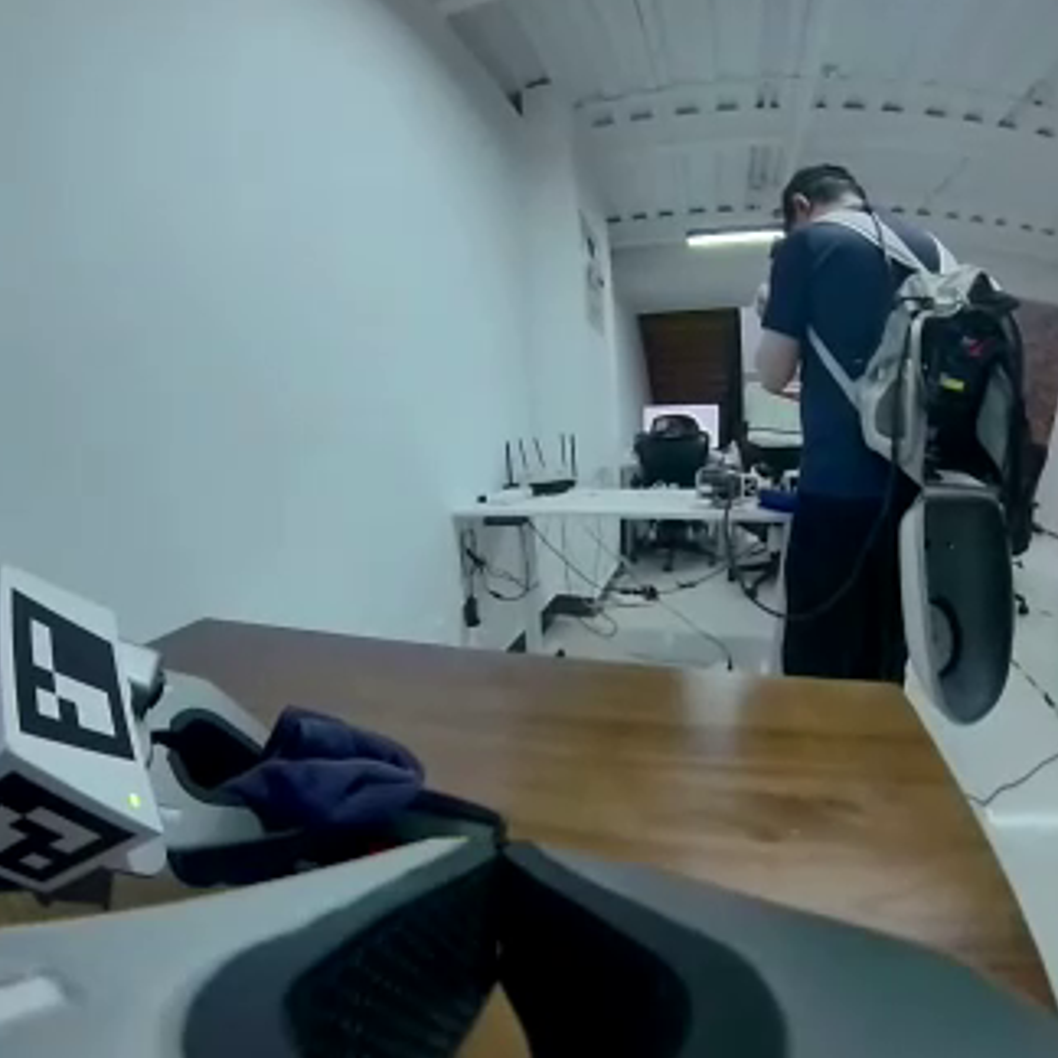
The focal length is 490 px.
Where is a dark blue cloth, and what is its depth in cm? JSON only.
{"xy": [321, 772], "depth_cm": 21.7}
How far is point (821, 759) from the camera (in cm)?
34.6
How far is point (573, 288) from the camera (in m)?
2.247
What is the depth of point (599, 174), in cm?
272.4
